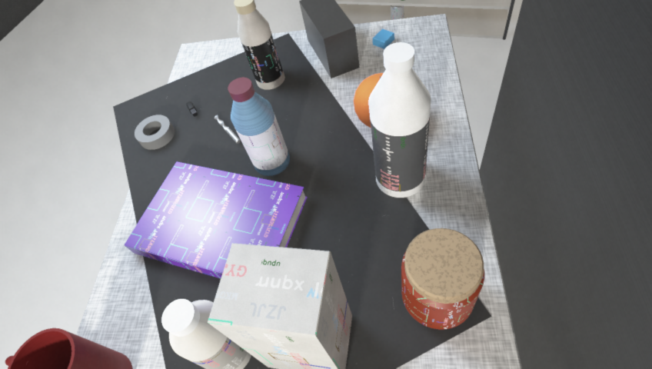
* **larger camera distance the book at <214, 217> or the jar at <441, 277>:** book
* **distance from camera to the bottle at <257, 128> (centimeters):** 53.2
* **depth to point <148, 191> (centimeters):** 63.3
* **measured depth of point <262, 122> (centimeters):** 52.9
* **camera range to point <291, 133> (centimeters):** 65.6
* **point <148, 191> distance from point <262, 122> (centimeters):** 23.5
